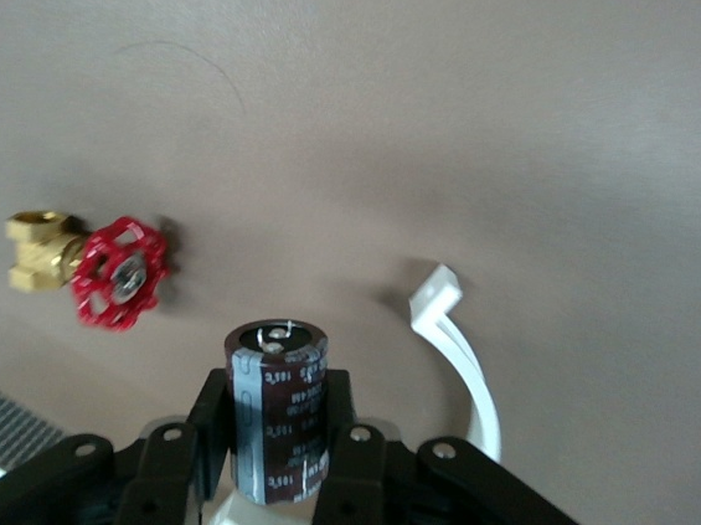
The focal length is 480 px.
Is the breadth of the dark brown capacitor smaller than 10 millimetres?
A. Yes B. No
B. No
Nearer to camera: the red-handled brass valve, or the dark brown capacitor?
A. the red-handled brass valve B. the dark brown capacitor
B. the dark brown capacitor
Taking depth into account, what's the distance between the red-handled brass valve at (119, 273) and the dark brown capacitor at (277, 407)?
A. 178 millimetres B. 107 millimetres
B. 107 millimetres
